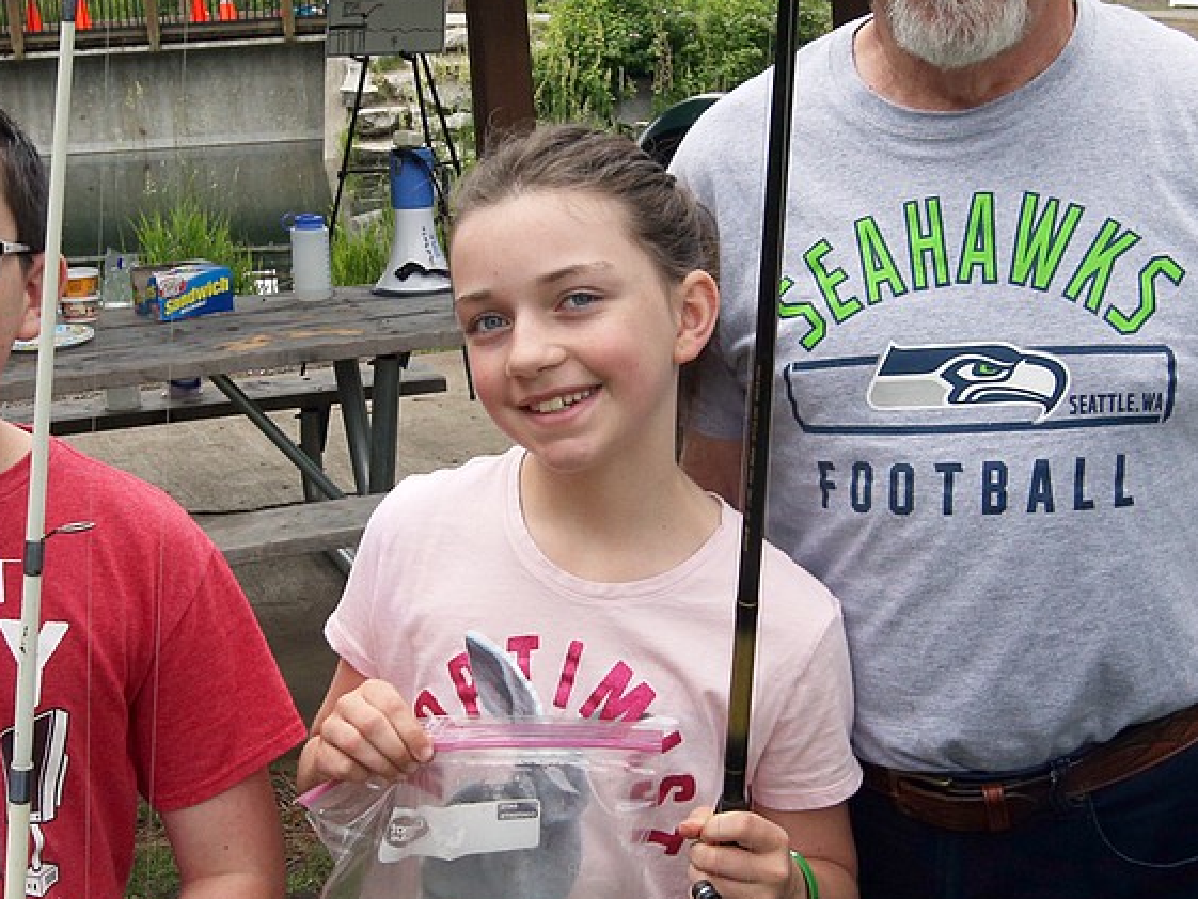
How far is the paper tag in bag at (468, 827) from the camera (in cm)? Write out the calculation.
Edges: (382, 835), (541, 825)
Physical span ≈ 13.0 cm
Apparent span = √((541 − 382)² + (835 − 825)²) = 159 px
Focal length ≈ 1930 px
Distance from the camera = focal length × physical span / apparent span = 1930 × 13.0 / 159 = 157.8 cm
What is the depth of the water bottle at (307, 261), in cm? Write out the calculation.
Edges: (307, 212), (312, 300)
Physical span ≈ 26.8 cm
Apparent span = √((312 − 307)² + (300 − 212)²) = 88 px
Distance from the camera = focal length × physical span / apparent span = 1930 × 26.8 / 88 = 587.8 cm
